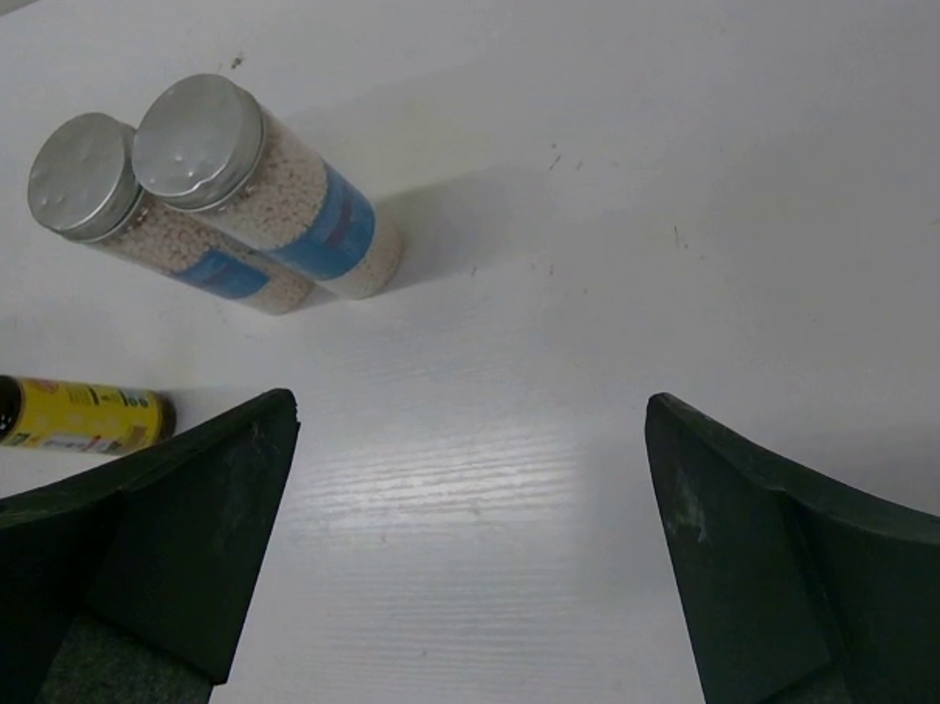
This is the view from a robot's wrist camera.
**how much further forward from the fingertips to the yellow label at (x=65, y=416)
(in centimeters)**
9.3 centimetres in the pointing direction.

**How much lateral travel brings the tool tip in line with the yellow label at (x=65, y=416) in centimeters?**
Probably 23.0 centimetres left.

